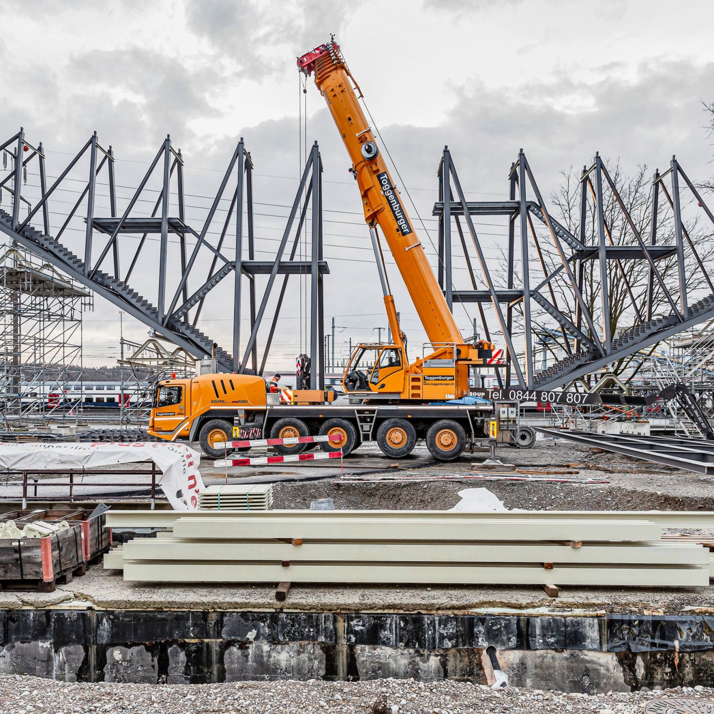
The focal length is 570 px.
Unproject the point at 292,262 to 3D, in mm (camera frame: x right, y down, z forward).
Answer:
(-2453, -3561, 21672)

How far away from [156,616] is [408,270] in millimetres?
11613

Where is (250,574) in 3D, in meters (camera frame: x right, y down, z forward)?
(-1.00, 2.06, 5.40)

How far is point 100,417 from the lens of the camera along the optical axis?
2752 centimetres

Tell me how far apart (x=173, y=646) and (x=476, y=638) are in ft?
8.65

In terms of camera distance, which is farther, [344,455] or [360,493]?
[344,455]

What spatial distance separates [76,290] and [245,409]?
1387cm

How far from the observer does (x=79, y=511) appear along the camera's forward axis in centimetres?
700

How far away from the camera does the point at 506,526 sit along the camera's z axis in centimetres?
541

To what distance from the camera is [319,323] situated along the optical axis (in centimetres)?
2119

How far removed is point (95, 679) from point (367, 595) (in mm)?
2515

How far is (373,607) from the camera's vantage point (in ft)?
16.4

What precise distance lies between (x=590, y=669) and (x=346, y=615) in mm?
2121

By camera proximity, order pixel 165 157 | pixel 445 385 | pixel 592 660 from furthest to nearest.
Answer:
1. pixel 165 157
2. pixel 445 385
3. pixel 592 660

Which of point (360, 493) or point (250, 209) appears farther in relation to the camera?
point (250, 209)

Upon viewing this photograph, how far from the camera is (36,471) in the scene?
7246mm

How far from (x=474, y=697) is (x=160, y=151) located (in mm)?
21873

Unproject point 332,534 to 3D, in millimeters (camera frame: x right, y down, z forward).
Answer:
(-231, 1703, 5477)

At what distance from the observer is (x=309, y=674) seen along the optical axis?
4973mm

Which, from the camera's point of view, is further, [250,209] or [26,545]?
[250,209]

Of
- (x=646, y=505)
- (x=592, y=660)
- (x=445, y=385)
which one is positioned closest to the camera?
(x=592, y=660)

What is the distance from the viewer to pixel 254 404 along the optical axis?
14.8 metres

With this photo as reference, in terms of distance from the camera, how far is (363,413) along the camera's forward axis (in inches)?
562
